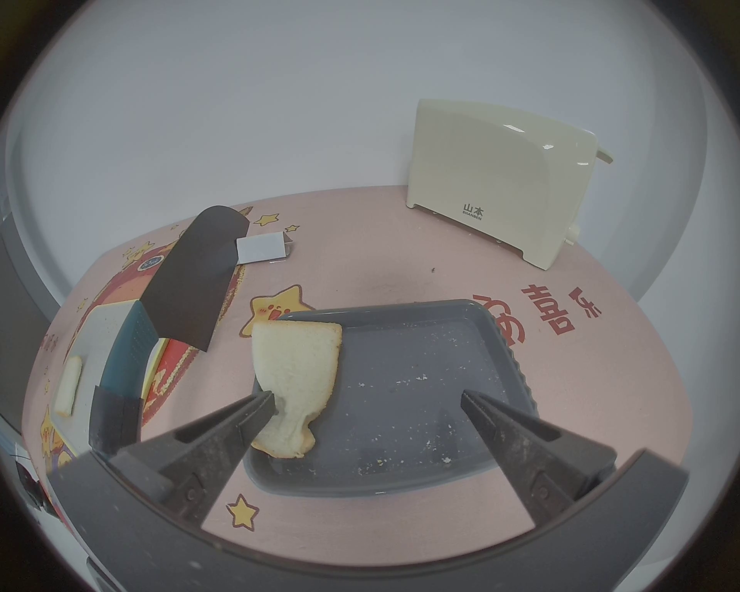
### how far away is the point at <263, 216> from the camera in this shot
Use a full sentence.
By my estimate, the point at <263, 216> is 29.9cm from the camera.

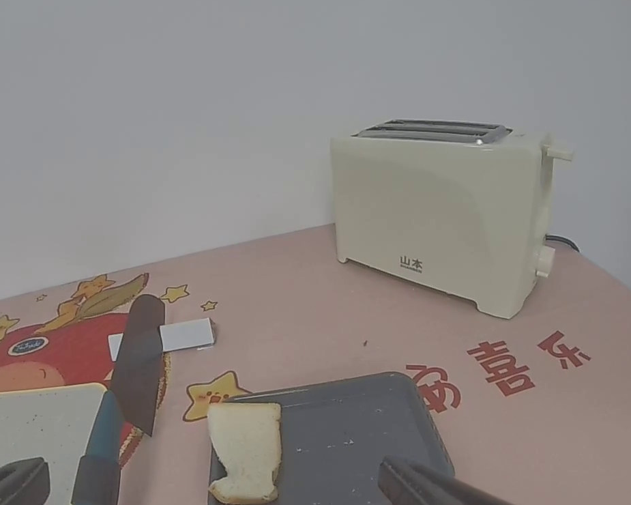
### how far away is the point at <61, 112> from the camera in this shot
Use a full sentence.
By my estimate, the point at <61, 112> is 40.9cm from the camera.

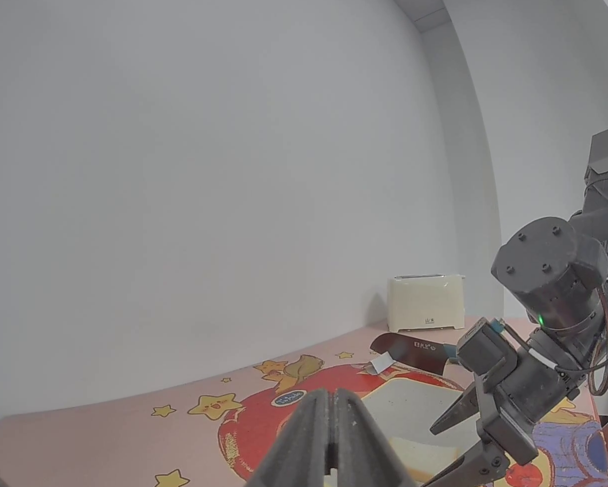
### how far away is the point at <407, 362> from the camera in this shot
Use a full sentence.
By my estimate, the point at <407, 362> is 44.7cm from the camera.

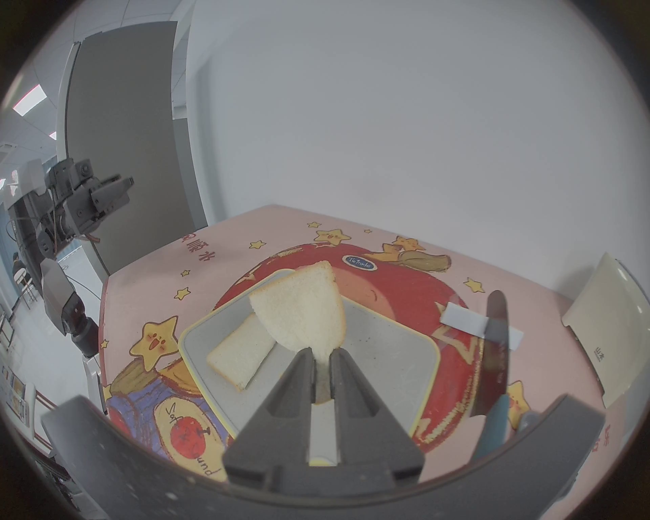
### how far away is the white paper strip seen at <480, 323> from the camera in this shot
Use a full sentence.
By my estimate, the white paper strip seen at <480, 323> is 21.7cm from the camera.

